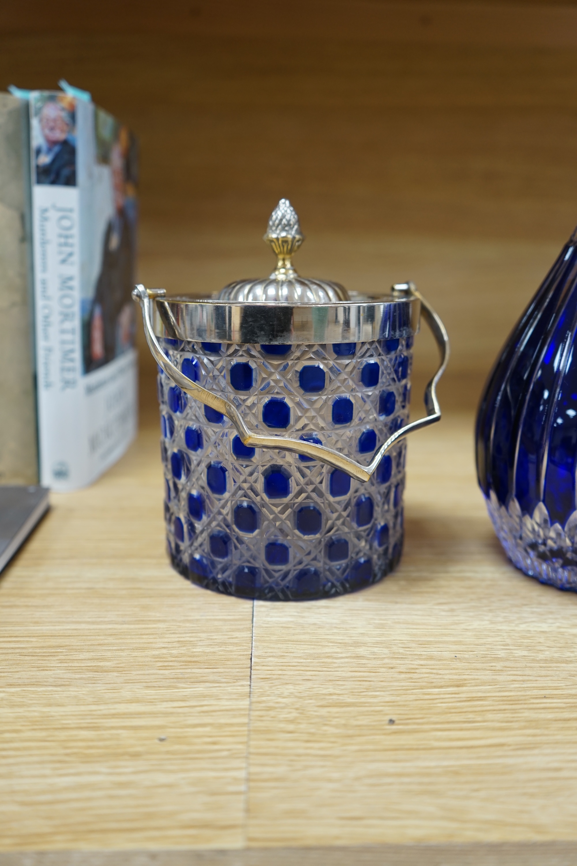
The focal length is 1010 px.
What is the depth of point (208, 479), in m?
0.482
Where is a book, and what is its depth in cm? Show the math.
Position in the image: (83, 286)
Opposite edges: (80, 92), (86, 483)
Apparent span = √((86 − 80)² + (483 − 92)²) = 391 px
Real span ≈ 24.9 cm
Depth = focal length × real span / apparent span = 1010 × 24.9 / 391 = 64.3 cm
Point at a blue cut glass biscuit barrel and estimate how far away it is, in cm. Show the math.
Position in the image: (284, 428)
Opposite edges: (284, 199), (284, 597)
Apparent span = 597 − 199 = 398 px
Real span ≈ 18.8 cm
Depth = focal length × real span / apparent span = 1010 × 18.8 / 398 = 47.7 cm
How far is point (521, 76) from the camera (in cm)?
81.9
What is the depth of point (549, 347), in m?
0.478
